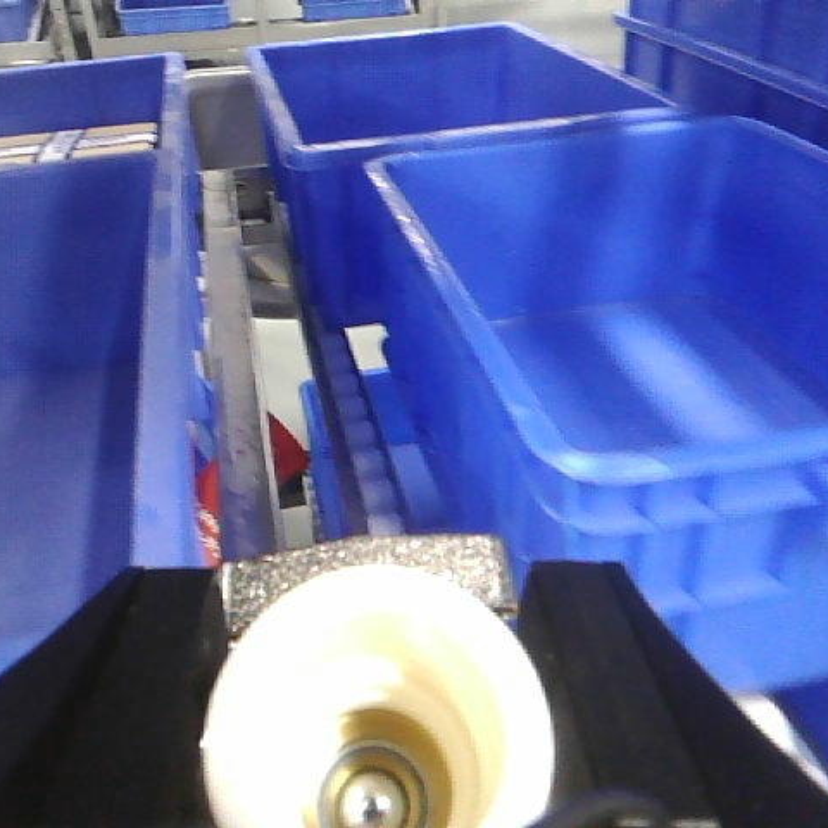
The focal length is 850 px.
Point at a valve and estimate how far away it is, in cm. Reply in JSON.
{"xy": [378, 690], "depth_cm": 11.3}
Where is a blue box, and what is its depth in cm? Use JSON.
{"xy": [654, 345], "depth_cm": 71.6}
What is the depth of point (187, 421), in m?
0.365
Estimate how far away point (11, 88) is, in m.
1.004
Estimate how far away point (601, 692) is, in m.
0.089
